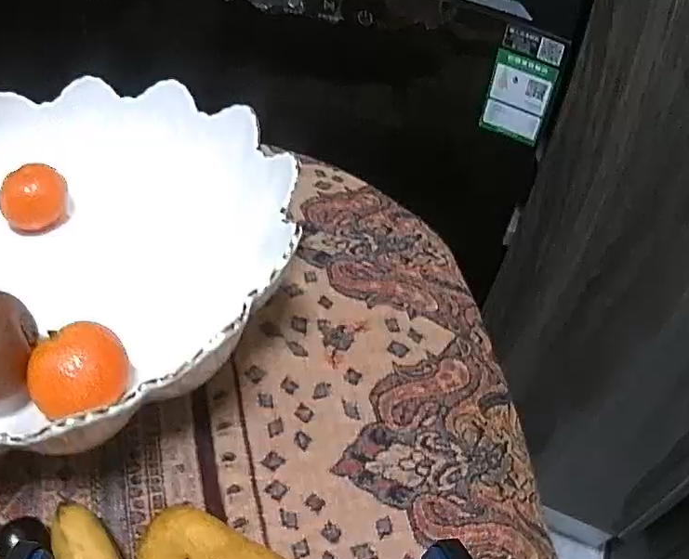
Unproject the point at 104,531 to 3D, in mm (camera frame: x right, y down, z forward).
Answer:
(-92, 97, 193)

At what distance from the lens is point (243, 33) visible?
1.445 feet

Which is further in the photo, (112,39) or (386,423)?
(112,39)

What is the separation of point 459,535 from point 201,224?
0.731ft

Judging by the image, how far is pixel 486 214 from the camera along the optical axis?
0.476 m

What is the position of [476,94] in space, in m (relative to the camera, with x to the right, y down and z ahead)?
(0.102, -0.141, 0.412)

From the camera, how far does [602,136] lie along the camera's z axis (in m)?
0.395

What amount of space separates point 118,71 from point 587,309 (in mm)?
483

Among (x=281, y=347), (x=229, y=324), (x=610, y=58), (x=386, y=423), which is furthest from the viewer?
(x=610, y=58)

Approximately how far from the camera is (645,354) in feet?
1.625

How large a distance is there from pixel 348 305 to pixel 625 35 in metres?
0.274

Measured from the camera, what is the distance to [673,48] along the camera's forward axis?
0.329 m

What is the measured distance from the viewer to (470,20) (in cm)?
37.6

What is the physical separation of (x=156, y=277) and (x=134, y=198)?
7.0 cm

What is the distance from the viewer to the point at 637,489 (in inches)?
24.18

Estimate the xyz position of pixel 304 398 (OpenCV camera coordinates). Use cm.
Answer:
(-1.9, 5.8, 27.7)

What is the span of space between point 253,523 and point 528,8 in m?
0.365

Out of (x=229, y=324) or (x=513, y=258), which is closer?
(x=229, y=324)

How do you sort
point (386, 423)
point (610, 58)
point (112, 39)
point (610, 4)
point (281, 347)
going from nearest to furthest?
1. point (386, 423)
2. point (281, 347)
3. point (610, 4)
4. point (610, 58)
5. point (112, 39)

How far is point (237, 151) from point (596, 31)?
0.261 meters

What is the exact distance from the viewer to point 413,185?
485 millimetres

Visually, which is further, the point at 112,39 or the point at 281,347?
the point at 112,39

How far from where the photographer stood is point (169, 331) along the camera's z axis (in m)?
0.285
